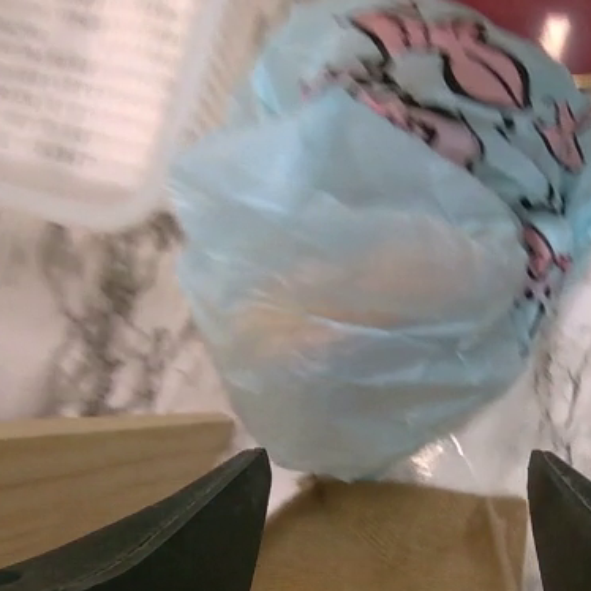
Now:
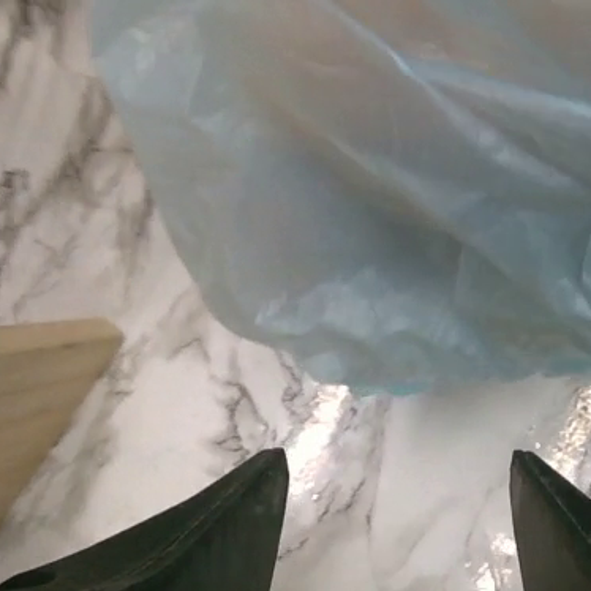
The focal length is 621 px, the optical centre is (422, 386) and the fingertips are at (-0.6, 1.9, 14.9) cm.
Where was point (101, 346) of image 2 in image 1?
[217, 427]
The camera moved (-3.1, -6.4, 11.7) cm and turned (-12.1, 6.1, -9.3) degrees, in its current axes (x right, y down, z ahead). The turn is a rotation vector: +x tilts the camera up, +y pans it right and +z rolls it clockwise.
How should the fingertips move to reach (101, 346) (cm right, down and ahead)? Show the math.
In image 1: (217, 427)
Lens distortion: small
Corrected for the turn = (217, 427) rotated by (12.1, -6.1, 9.3) degrees = (144, 253)
Disparity in y = 253 - 346 = -93 px
Pixels from centre = 253 - 386 = -133 px
Depth = (focal length × move down - pixels from centre × move ahead) / disparity = (621 × (-6.4) - (-133) × 11.7) / (-93) = (-3974.4 - (-1556.1)) / (-93) = -2418.3 / (-93) = 26.0 cm
Right of the camera = (x - centre x) × depth / focal length = (101 - 422) × 26.0 / 621 = -13.4 cm
Down from the camera = (y - centre y) × depth / focal length = (346 - 386) × 26.0 / 621 = -1.7 cm
From the fingertips = (right, down, depth) - fingertips = (-13.4, -1.7, 26.0) - (-0.6, 1.9, 14.9) = (-12.8, -3.6, 11.1) cm
If I closed now, would that point be between the fingertips? no
